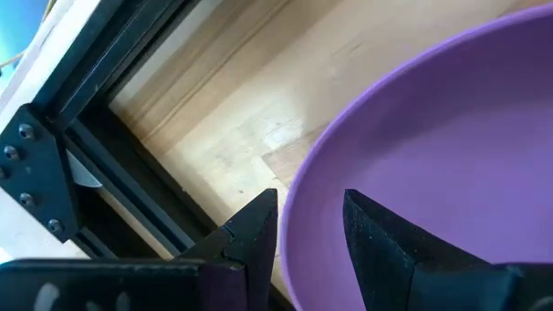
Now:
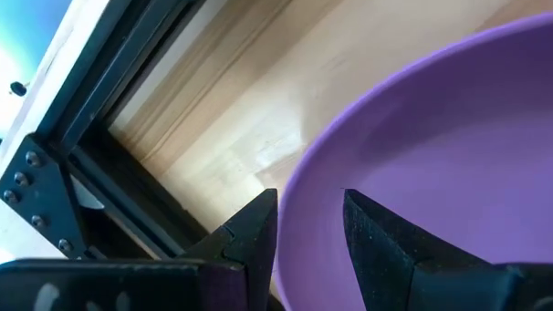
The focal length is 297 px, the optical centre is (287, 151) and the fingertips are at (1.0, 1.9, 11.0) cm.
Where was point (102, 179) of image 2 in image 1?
[101, 156]
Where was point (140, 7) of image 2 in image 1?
out of view
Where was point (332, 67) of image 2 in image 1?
[349, 50]
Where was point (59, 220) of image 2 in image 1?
[51, 198]
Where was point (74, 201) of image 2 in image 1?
[69, 178]
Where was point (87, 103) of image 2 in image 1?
[91, 73]
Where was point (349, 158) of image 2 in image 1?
[353, 150]
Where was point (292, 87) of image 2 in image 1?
[305, 69]
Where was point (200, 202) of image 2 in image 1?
[201, 185]
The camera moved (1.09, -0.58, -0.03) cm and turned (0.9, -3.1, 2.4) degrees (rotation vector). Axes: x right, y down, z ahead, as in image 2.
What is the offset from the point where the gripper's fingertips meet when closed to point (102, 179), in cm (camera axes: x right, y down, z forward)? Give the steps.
In image 1: (101, 156)
Lens distortion: small
Corrected for the turn = (101, 156) rotated by (-0.9, 3.1, -2.4) degrees = (123, 168)
Shift in x = 123 - 102 = 21 px
Pixels from centre = 123 - 287 = -164 px
Depth = (focal length · move right - pixels from centre · move ahead) / shift = (297 · 1.09 - (-164) · (-0.03)) / 21 = (323.73 - 4.92) / 21 = 318.81 / 21 = 15.2 cm
Right of the camera = (x - centre x) · depth / focal length = (102 - 287) · 15.2 / 297 = -9.5 cm
Down from the camera = (y - centre y) · depth / focal length = (179 - 151) · 15.2 / 297 = 1.4 cm
From the fingertips = (right, down, depth) - fingertips = (-9.5, 1.4, 15.2) - (1.0, 1.9, 11.0) = (-10.5, -0.5, 4.2) cm
Would closing now pinch that exact spot? no
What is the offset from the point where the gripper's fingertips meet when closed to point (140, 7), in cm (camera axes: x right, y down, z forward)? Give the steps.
In image 1: out of view, so can't triangulate
Depth by eye ≈ 10.5 cm
Right of the camera ≈ -5.3 cm
Down from the camera ≈ -5.2 cm
From the fingertips = (right, down, depth) - fingertips = (-5.3, -5.2, 10.5) - (1.0, 1.9, 11.0) = (-6.3, -7.1, -0.5) cm
Would closing now pinch that exact spot? no
